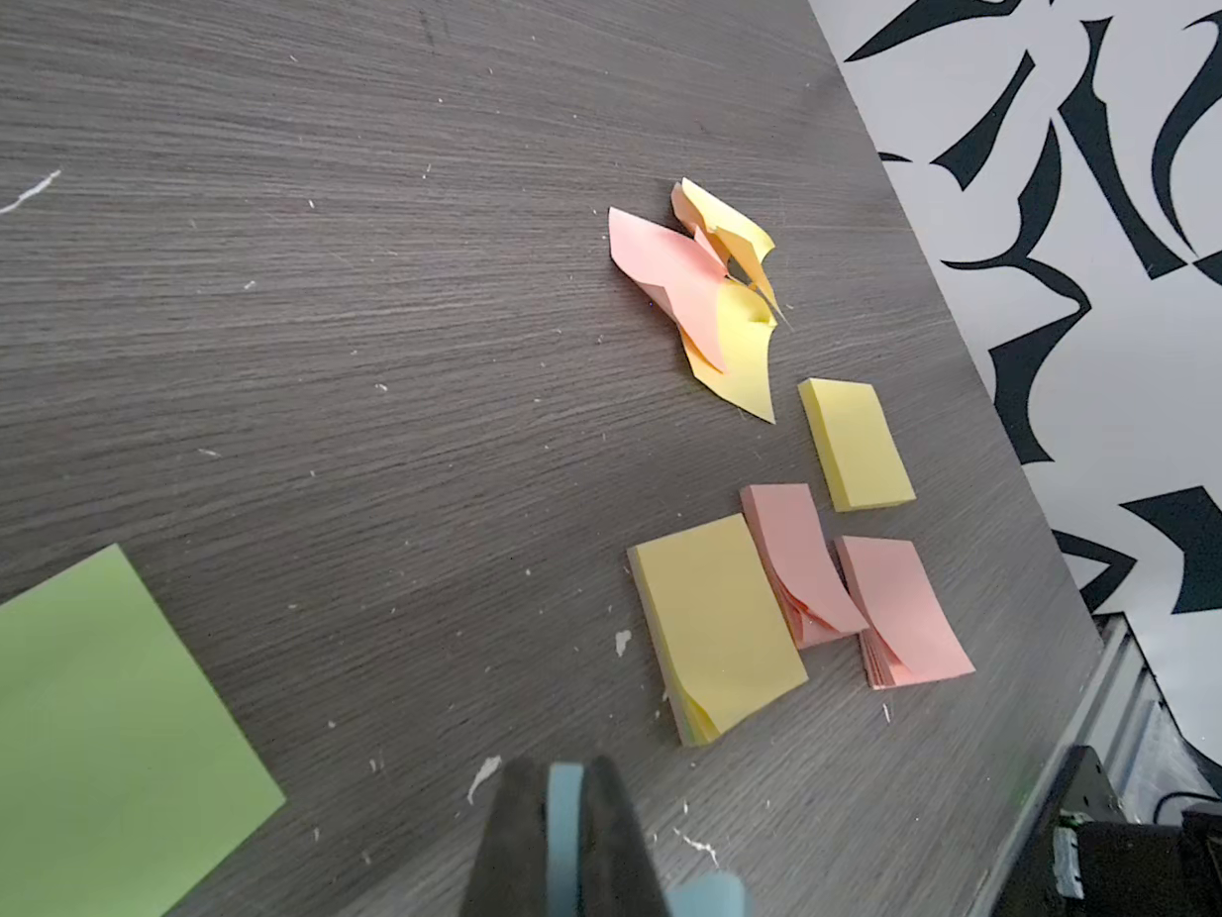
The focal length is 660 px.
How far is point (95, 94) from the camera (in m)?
0.21
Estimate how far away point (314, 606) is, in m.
0.20
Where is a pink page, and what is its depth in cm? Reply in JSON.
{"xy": [779, 508], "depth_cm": 34.2}
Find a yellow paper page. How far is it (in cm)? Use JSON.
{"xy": [859, 455], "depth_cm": 40.9}
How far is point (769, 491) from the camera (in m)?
0.34
